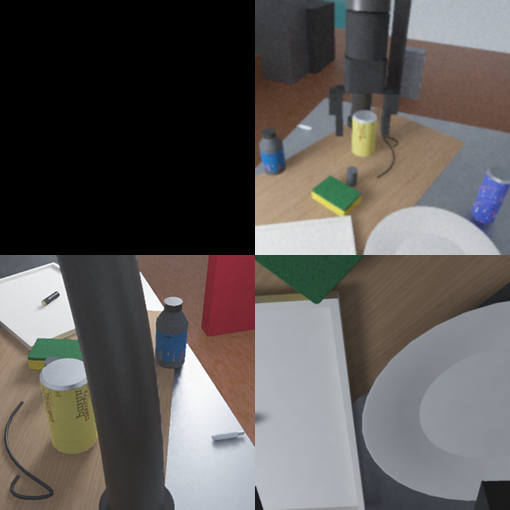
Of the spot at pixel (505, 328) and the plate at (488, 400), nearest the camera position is the spot at pixel (505, 328).
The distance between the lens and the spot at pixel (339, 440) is 42.5 centimetres.
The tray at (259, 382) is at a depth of 36.7 centimetres.
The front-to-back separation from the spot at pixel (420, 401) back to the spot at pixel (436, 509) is 14.2 centimetres.
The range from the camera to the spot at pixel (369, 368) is 36.5 centimetres.
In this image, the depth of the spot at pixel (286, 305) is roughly 30.5 centimetres.
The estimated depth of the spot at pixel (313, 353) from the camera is 34.7 centimetres.
